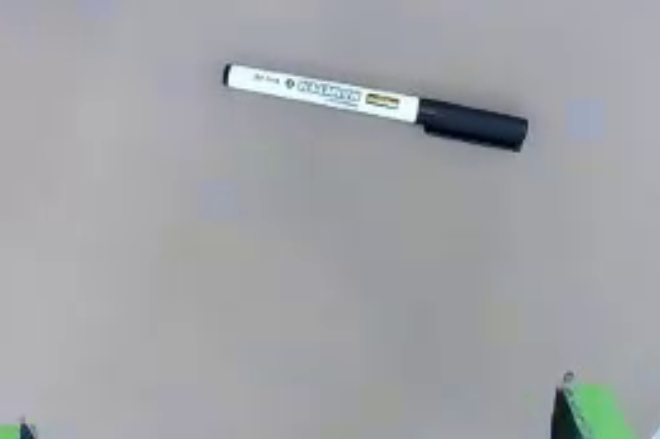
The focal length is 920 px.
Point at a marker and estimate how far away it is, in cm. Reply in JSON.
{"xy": [450, 120], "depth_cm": 39.8}
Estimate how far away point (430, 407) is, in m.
0.437
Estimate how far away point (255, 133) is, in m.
0.420
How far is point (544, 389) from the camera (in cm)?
42.7
